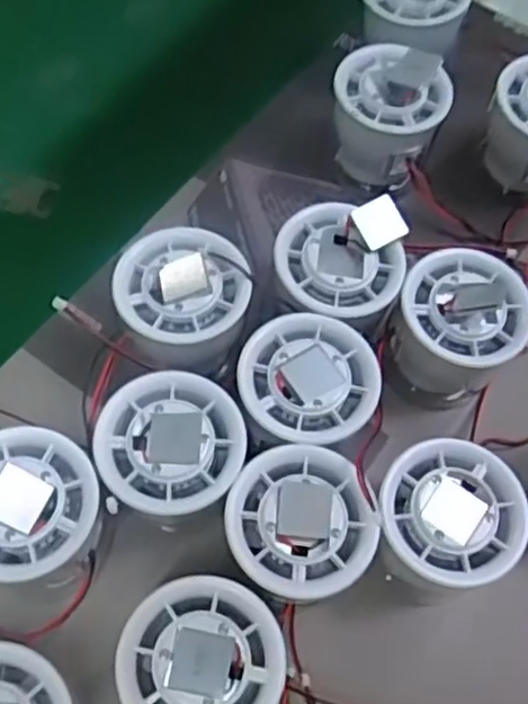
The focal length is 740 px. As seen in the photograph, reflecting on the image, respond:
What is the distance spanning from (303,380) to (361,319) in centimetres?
4.0

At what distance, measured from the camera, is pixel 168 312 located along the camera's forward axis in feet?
1.026

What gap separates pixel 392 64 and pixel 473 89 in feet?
0.284

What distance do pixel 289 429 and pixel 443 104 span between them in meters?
0.187

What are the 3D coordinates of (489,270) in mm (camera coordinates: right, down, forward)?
(100, -36, 332)

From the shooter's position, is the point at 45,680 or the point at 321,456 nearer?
the point at 45,680

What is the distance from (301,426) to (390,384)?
0.074 metres

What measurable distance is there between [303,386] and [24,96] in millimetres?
285

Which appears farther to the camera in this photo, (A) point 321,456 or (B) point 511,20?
(B) point 511,20

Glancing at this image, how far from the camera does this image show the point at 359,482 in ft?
0.926

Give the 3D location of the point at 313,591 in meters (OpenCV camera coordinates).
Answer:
(0.018, 0.088, 0.268)

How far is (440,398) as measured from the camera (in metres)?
0.357

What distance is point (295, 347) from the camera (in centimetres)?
30.8

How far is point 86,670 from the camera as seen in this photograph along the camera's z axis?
0.297 m

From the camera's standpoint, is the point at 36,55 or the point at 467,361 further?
the point at 36,55

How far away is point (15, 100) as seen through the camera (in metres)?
0.467

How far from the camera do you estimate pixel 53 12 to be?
449 mm

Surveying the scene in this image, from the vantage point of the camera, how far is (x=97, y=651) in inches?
11.85

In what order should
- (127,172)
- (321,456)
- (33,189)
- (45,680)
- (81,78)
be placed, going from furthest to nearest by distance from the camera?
(127,172) → (81,78) → (33,189) → (321,456) → (45,680)

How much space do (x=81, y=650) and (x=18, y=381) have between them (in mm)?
128

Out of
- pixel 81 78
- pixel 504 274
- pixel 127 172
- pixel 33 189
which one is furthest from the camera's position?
pixel 127 172

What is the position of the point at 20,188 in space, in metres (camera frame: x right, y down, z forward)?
(-0.135, -0.090, 0.419)

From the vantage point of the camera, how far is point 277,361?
0.306 metres
